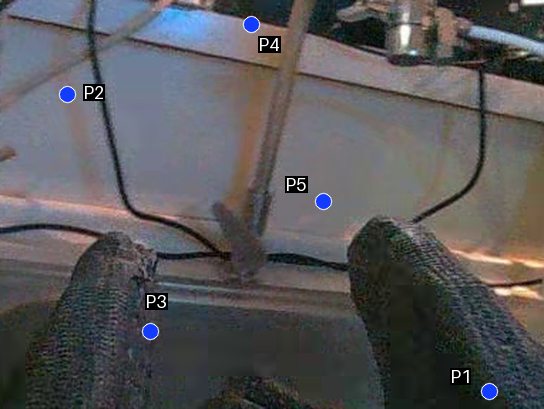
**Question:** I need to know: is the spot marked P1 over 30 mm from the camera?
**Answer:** yes

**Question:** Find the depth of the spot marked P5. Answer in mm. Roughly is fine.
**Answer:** 609

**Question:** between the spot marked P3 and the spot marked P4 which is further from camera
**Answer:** spot marked P4

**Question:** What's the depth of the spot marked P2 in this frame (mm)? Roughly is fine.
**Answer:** 480

